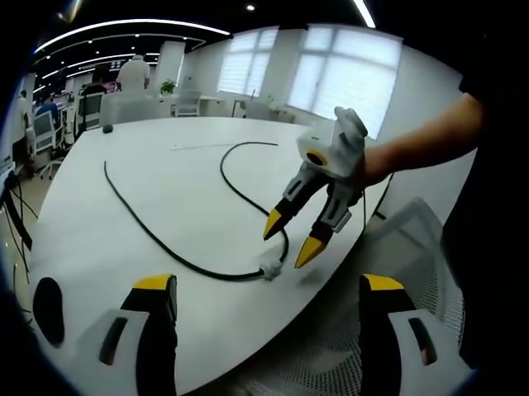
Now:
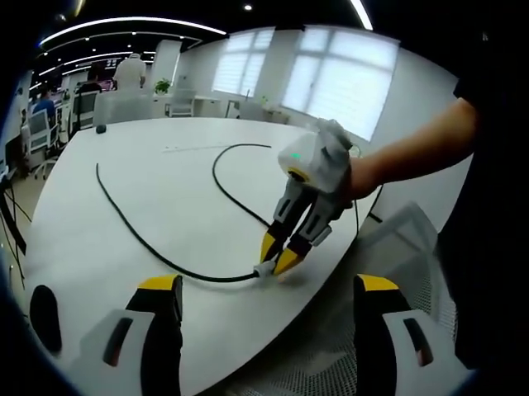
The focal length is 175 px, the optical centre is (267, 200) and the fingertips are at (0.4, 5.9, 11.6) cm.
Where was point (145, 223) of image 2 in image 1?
[155, 220]
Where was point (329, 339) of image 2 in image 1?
[334, 335]
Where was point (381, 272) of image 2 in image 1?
[386, 270]
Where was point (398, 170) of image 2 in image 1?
[408, 159]
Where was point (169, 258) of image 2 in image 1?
[177, 252]
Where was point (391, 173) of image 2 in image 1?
[402, 162]
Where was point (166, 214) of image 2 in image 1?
[175, 209]
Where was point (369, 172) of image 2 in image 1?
[381, 159]
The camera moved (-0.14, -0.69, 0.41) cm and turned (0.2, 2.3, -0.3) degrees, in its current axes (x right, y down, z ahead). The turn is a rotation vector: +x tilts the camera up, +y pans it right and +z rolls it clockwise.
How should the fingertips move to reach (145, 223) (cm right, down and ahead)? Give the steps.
In image 1: (155, 220)
Lens distortion: too large to triangulate
Depth by eye ≈ 25.4 cm
Right of the camera ≈ -21.5 cm
Down from the camera ≈ 4.2 cm
From the fingertips = (right, down, depth) - fingertips = (-21.5, 4.2, 25.4) - (0.4, 5.9, 11.6) = (-21.9, -1.7, 13.8) cm
Would closing now pinch that exact spot? no
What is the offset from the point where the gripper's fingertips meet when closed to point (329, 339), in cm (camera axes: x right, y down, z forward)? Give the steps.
In image 1: (334, 335)
Lens distortion: too large to triangulate
Depth by eye ≈ 16.7 cm
Right of the camera ≈ 8.3 cm
Down from the camera ≈ 18.6 cm
From the fingertips = (right, down, depth) - fingertips = (8.3, 18.6, 16.7) - (0.4, 5.9, 11.6) = (7.9, 12.7, 5.1) cm
Would closing now pinch that exact spot? no
